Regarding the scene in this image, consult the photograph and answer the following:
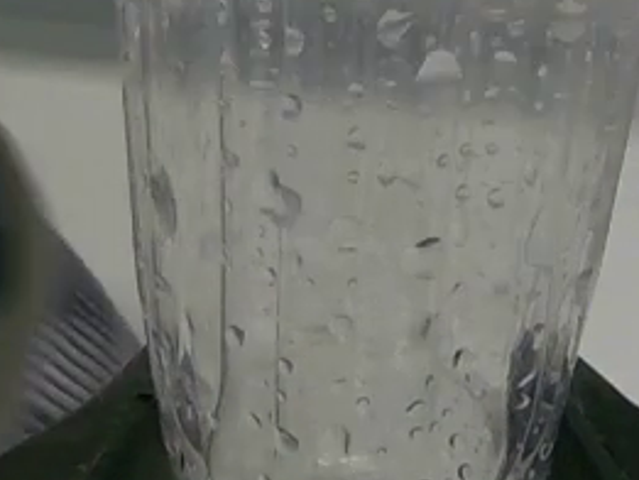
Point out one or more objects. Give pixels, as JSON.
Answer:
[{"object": "clear bottle", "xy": [383, 101]}]

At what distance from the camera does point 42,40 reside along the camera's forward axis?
28.88 inches

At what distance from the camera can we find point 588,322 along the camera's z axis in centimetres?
57.4

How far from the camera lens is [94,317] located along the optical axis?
36.5cm

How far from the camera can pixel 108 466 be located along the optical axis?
0.307 ft

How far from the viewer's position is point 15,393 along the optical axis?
0.923ft
